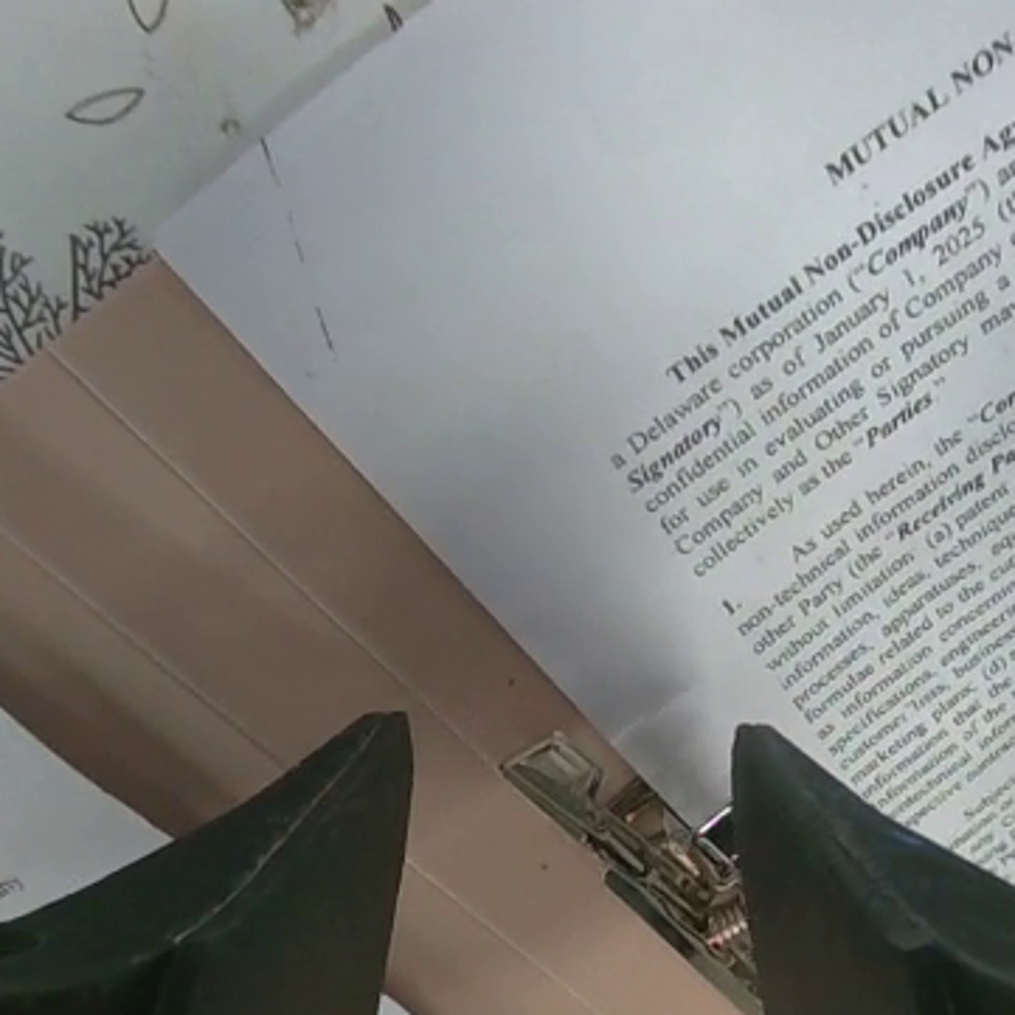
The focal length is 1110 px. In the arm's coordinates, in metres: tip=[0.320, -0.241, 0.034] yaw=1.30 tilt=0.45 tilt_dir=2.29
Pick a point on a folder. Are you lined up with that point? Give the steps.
Folder: pixel (139, 546)
Spot straight below the gripper: (540, 683)
Gap right in the picture: about -0.050 m
Gap up in the picture: about 0.029 m
Picture right, in the arm's axes = (cos(yaw), sin(yaw)) = (cos(1.30), sin(1.30)) = (0.267, 0.964)
Picture up, in the arm's axes = (-sin(yaw), cos(yaw)) = (-0.964, 0.267)
Move = gap right * picture right + gap up * picture up = -0.050 * (0.267, 0.964) + 0.029 * (-0.964, 0.267) = (-0.041, -0.040) m
Goal = tip + move = (0.320, -0.241) + (-0.041, -0.040) = (0.279, -0.281) m
Length of the move = sqrt((-0.041)^2 + (-0.040)^2) = 0.057 m
Lined up (within 0.02 m)? 0.057 >= 0.02, so no
